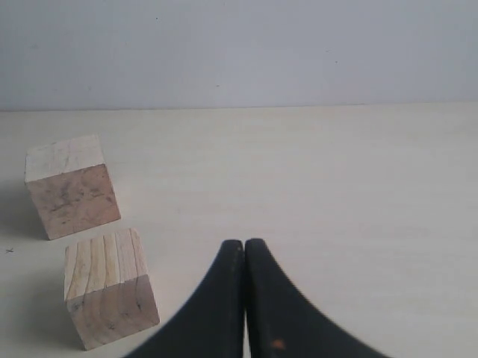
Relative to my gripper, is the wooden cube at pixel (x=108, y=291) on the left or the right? Left
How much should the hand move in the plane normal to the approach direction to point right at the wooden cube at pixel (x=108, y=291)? 9.6 cm to the left; 11.0 cm down
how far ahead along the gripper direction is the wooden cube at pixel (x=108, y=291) Approximately 12.5 cm
